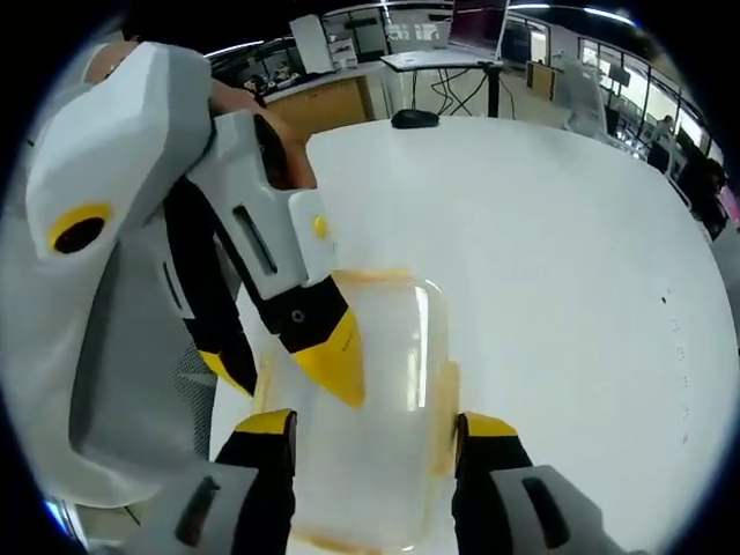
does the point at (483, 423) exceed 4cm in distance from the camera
Yep
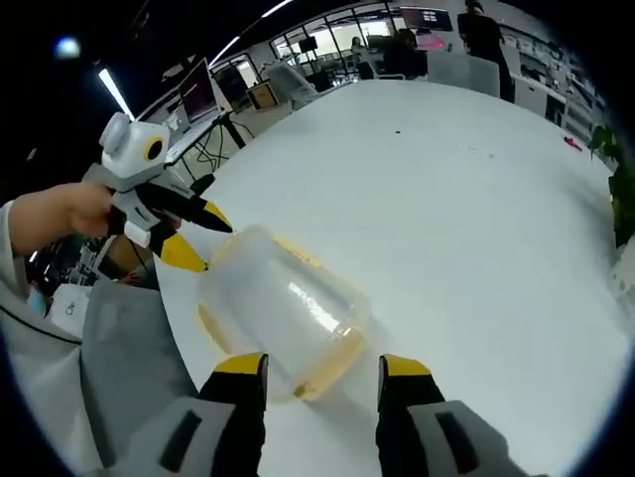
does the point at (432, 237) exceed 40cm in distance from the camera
Nope
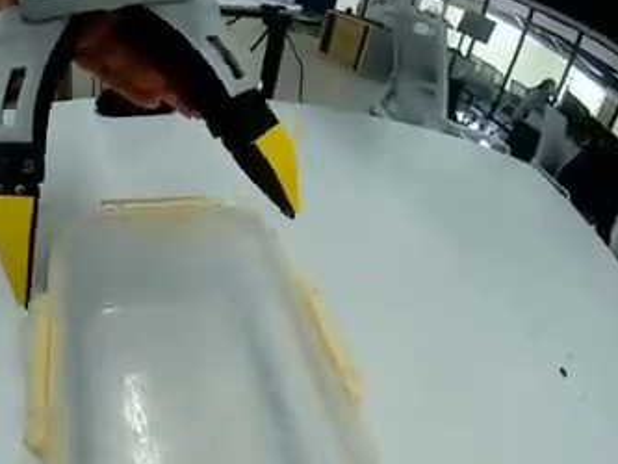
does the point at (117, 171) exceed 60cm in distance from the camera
Nope
